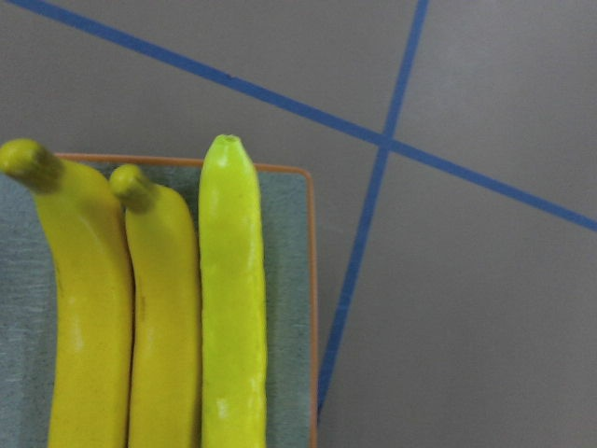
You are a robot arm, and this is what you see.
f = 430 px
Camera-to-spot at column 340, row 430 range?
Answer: 322 millimetres
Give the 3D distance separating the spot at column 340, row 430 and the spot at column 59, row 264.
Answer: 229 millimetres
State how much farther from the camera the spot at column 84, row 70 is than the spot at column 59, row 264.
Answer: 87 millimetres
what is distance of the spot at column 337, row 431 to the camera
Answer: 322 millimetres
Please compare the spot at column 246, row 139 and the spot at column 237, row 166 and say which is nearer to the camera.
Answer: the spot at column 237, row 166
